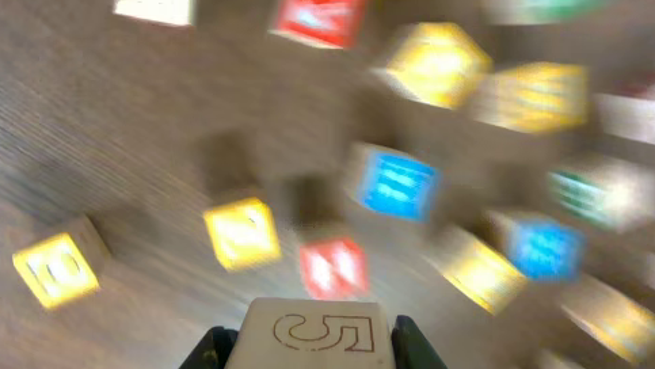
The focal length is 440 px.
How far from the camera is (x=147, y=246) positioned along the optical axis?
0.793 feet

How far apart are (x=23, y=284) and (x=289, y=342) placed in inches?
8.84

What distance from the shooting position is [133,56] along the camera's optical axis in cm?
21.3

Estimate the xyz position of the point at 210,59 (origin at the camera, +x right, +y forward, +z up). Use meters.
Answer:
(-0.059, 0.221, 0.063)

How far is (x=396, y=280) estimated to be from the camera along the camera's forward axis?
0.282 m

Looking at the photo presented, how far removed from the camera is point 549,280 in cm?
30.8

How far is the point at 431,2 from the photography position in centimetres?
23.6

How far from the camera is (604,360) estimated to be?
0.340 metres

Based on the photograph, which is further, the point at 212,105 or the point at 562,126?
the point at 562,126

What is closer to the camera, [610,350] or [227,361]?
[227,361]

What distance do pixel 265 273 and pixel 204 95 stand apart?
0.357 ft

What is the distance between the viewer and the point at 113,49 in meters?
0.210

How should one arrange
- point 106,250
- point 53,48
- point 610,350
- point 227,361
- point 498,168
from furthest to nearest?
point 610,350
point 498,168
point 106,250
point 53,48
point 227,361

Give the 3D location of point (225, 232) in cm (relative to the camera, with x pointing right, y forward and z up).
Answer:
(-5.1, 21.7, -2.4)

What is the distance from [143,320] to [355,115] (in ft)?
0.569

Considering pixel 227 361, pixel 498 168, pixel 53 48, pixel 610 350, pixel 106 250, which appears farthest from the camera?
pixel 610 350

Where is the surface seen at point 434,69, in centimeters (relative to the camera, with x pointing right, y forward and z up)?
(5.0, 21.4, 5.4)

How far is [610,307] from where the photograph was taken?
304 millimetres

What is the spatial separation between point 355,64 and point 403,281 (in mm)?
138

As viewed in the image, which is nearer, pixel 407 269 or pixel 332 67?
pixel 332 67

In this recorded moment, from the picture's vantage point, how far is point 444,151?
263 mm

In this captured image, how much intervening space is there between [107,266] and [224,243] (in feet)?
0.254

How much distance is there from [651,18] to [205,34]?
9.97 inches
